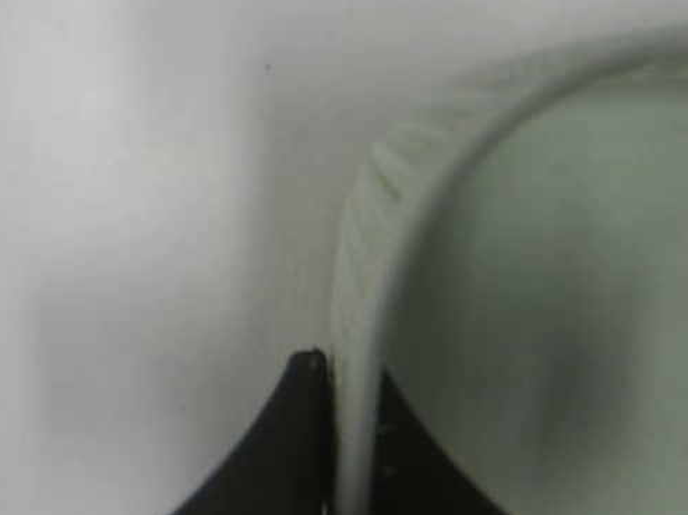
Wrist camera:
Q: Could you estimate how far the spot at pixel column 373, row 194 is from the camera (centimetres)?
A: 15.7 centimeters
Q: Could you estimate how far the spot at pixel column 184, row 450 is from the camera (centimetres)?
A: 16.6 centimeters
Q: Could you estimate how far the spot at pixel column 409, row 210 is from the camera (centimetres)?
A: 15.6 centimeters
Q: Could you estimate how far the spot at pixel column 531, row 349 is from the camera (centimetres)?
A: 16.7 centimeters
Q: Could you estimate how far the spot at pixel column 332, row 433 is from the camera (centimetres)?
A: 11.0 centimeters
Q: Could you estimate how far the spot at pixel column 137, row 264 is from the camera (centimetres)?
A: 15.2 centimeters
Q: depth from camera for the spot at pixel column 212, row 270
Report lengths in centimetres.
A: 15.6 centimeters
